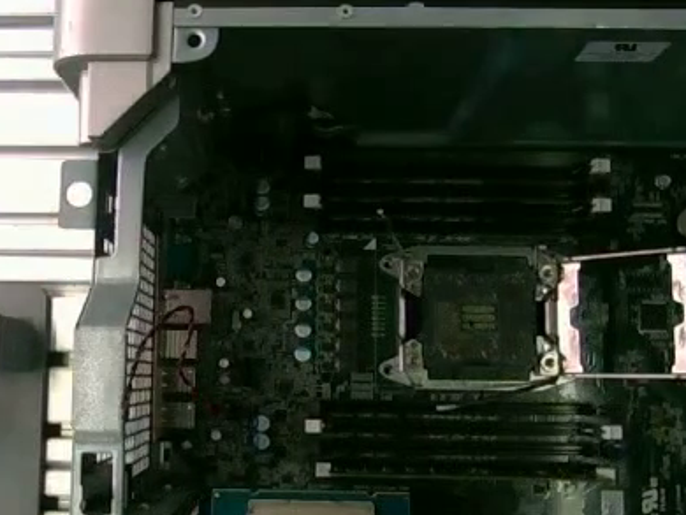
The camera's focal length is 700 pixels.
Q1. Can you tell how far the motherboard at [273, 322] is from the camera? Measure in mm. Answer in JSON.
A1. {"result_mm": 365}

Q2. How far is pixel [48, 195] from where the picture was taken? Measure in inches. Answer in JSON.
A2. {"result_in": 15.3}

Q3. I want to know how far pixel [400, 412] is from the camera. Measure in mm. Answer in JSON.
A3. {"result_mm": 361}

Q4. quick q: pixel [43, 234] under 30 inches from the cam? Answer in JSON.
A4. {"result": true}

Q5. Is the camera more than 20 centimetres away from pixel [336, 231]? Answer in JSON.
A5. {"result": true}

